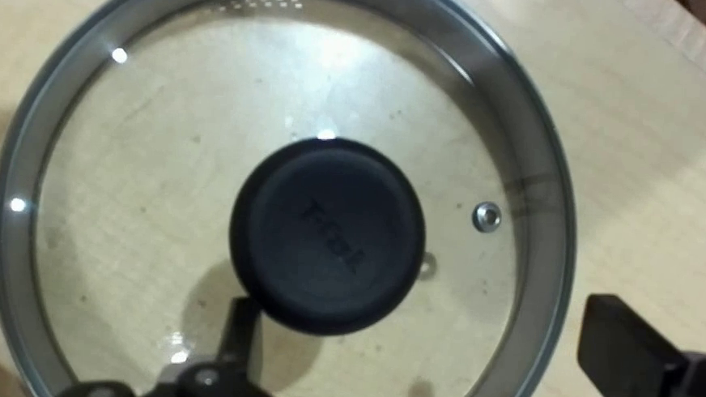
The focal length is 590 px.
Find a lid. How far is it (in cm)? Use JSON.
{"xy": [262, 185], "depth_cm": 15.5}
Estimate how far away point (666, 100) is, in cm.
27.1
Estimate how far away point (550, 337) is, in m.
0.243
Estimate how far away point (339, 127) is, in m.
0.249
